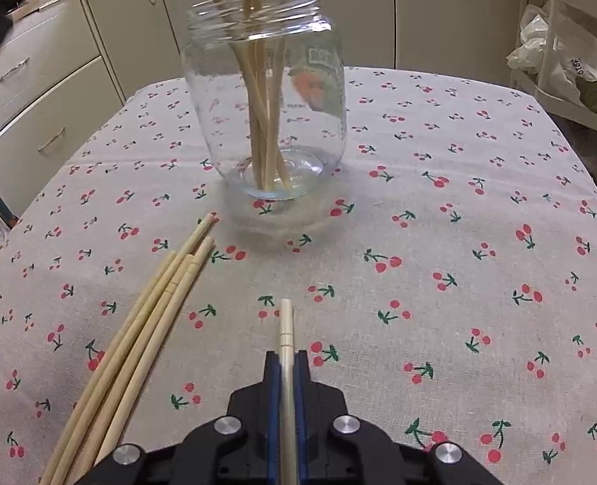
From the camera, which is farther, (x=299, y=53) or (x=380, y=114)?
(x=380, y=114)

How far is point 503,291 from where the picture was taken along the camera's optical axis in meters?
0.137

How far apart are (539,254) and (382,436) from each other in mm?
148

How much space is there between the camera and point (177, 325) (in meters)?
0.144

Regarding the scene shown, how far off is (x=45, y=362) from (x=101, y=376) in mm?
50

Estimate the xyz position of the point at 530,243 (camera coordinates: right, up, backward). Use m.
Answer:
(0.135, 0.004, -0.154)

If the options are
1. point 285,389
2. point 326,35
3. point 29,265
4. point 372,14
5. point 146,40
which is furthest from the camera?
point 146,40

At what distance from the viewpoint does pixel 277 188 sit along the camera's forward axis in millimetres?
189

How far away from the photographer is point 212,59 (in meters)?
0.130

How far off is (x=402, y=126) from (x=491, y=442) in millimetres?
226

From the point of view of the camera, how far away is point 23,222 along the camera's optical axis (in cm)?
22.5

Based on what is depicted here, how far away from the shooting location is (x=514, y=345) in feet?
0.385

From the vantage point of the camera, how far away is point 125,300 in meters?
0.157

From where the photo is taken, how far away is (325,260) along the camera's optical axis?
0.162 meters

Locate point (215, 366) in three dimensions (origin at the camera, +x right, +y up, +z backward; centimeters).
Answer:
(-3.5, -5.2, -12.8)

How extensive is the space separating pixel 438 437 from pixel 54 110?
137.1 cm

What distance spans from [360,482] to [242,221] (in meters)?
0.154

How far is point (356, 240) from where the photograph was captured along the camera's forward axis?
0.168 metres

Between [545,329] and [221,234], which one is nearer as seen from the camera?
[545,329]

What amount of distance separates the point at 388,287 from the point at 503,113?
243 mm

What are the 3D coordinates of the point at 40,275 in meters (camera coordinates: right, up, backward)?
(-0.182, -0.017, -0.176)

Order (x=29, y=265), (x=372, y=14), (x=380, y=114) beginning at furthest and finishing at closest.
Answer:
1. (x=372, y=14)
2. (x=380, y=114)
3. (x=29, y=265)

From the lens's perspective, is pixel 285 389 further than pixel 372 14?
No
